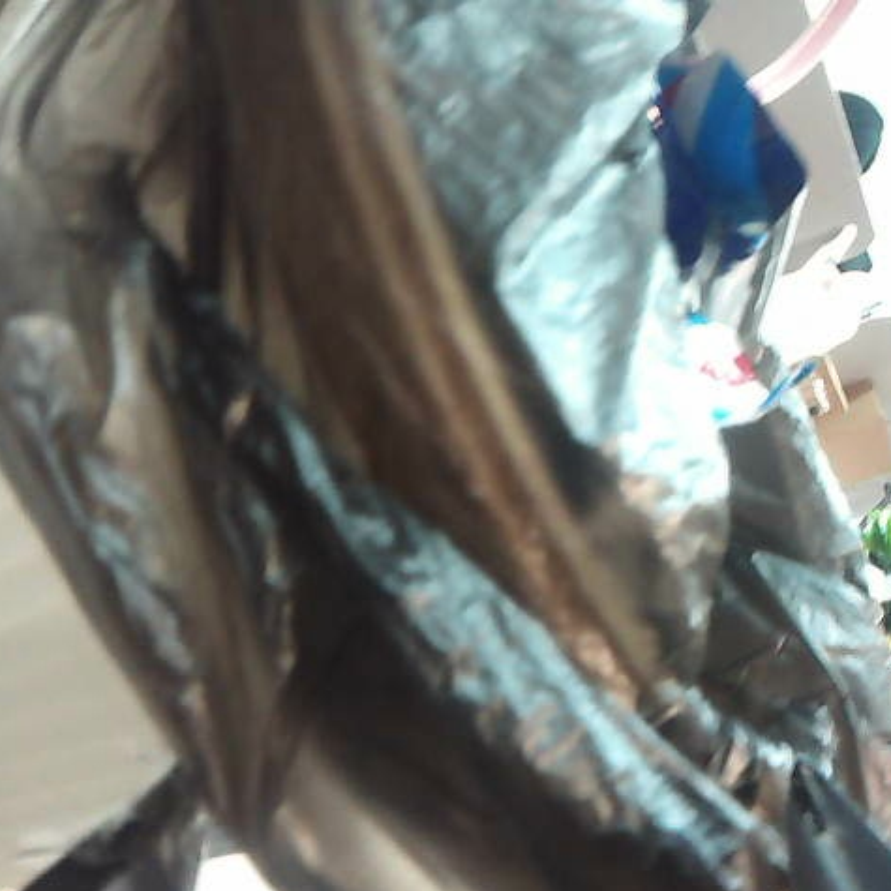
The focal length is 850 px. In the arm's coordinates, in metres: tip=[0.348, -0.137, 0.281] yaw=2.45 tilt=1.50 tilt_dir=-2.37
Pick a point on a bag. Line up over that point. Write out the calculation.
Bag: at (428, 471)
Where the gripper would land: (489, 793)
Offset right in the picture ≈ -0.027 m
Offset up in the picture ≈ 0.025 m
Picture right, in the arm's axes = (cos(yaw), sin(yaw)) = (cos(2.45), sin(2.45)) = (-0.770, 0.638)
Picture up, in the arm's axes = (-sin(yaw), cos(yaw)) = (-0.638, -0.770)
Move = offset right · picture right + offset up · picture up = -0.027 · (-0.770, 0.638) + 0.025 · (-0.638, -0.770) = (0.005, -0.036) m
New position = tip + move = (0.348, -0.137) + (0.005, -0.036) = (0.353, -0.173) m
Length of the move = √(0.005² + (-0.036)²) = 0.036 m
Lined up before moving (within 0.02 m)? 0.036 ≥ 0.02, so no
